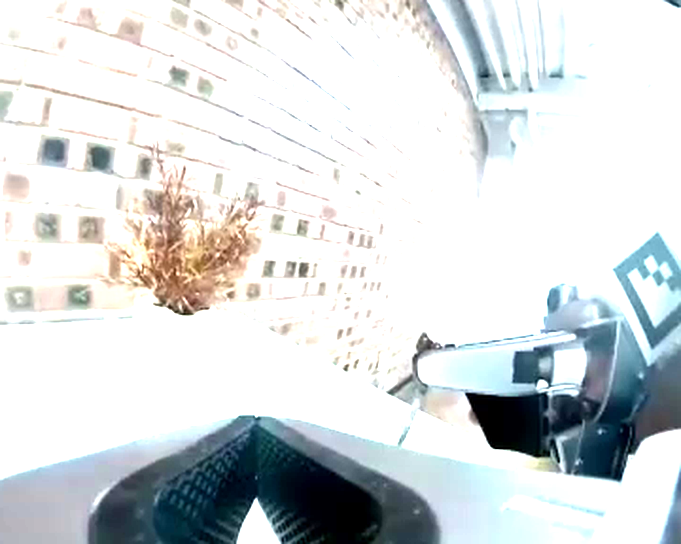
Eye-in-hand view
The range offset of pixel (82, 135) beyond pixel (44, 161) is 4.0 cm.
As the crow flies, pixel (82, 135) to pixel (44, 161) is 7.3 cm.
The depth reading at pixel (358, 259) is 107.3 cm.
